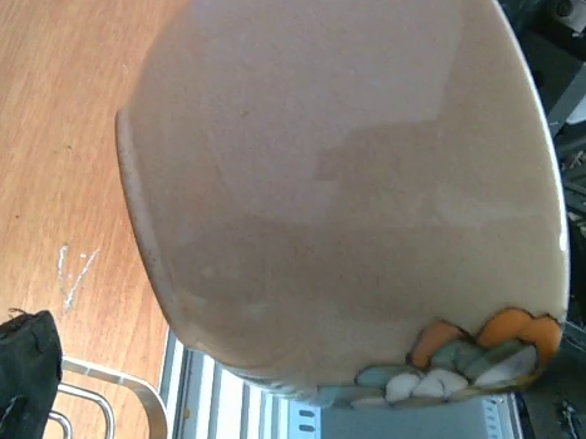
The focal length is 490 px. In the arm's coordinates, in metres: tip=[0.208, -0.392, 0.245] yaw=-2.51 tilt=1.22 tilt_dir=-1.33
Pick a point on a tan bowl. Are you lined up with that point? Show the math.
Tan bowl: pixel (340, 177)
Going straight down, the gripper lands at: (287, 344)
Gap right in the picture ≈ -0.023 m, ignoring height (the point only appears right of the landing spot because of the viewpoint)
Gap up in the picture ≈ 0.013 m
Picture right, in the arm's axes = (cos(yaw), sin(yaw)) = (cos(-2.51), sin(-2.51)) = (-0.807, -0.590)
Picture up, in the arm's axes = (-sin(yaw), cos(yaw)) = (0.590, -0.807)
Move = gap right * picture right + gap up * picture up = -0.023 * (-0.807, -0.590) + 0.013 * (0.590, -0.807) = (0.026, 0.003) m
New position = tip + move = (0.208, -0.392) + (0.026, 0.003) = (0.234, -0.389) m
Length of the move = sqrt(0.026^2 + 0.003^2) = 0.026 m
Lined up (within 0.02 m)? 0.026 >= 0.02, so no
